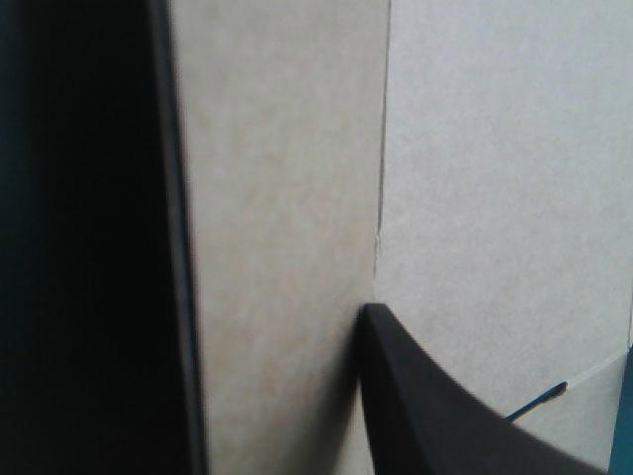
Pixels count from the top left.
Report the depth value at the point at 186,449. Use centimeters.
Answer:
6.2 centimeters
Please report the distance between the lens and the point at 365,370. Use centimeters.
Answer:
10.7 centimeters
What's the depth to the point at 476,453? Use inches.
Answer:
2.4 inches
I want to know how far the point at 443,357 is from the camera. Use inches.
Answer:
9.5 inches
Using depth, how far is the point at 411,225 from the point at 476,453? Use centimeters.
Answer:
15.7 centimeters
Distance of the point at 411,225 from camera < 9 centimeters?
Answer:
no
